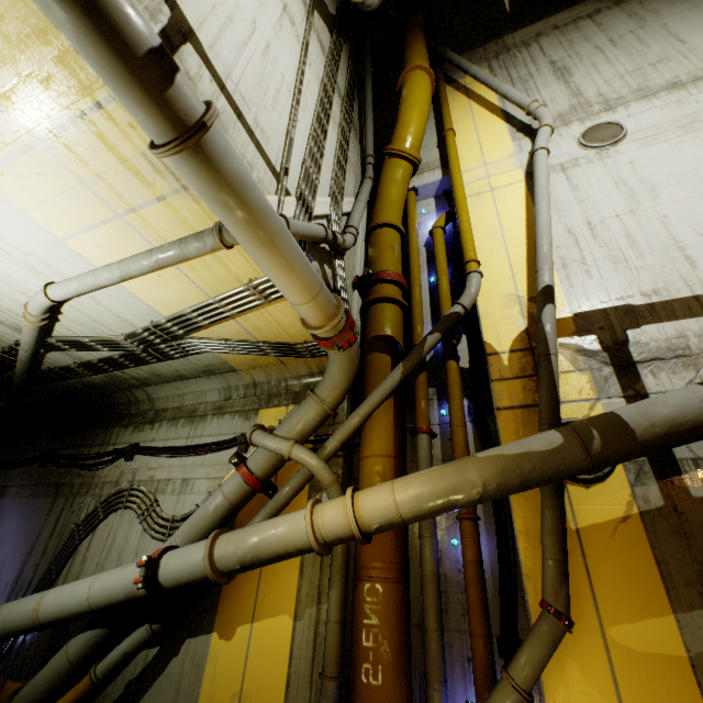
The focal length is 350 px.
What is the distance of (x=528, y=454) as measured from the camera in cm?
362

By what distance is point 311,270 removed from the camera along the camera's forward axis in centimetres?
412

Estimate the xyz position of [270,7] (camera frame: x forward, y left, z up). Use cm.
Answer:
(566, 130, 555)

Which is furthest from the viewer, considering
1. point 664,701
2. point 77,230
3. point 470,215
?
point 470,215

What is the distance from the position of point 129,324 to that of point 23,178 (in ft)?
8.62

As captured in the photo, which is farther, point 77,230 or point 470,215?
point 470,215

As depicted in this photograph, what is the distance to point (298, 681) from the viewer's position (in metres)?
4.41

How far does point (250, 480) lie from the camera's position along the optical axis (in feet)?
17.5

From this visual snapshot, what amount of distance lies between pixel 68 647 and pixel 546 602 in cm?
647

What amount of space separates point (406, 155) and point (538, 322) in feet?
17.6

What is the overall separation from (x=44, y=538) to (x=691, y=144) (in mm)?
14655

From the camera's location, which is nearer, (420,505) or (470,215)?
(420,505)

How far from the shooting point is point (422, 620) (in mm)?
4336

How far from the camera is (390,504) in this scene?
12.8 ft

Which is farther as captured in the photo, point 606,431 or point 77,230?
point 77,230

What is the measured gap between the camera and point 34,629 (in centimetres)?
505

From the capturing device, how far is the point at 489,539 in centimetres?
478

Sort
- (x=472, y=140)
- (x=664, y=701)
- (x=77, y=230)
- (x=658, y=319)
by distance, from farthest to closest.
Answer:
(x=472, y=140) → (x=658, y=319) → (x=77, y=230) → (x=664, y=701)

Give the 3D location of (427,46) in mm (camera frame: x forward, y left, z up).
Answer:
(10859, -2359, 9417)

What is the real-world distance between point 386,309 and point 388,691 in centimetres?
536

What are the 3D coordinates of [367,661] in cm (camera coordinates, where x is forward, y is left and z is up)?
(403, -18, -356)

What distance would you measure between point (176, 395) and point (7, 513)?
502 cm

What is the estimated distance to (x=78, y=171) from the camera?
11.8ft
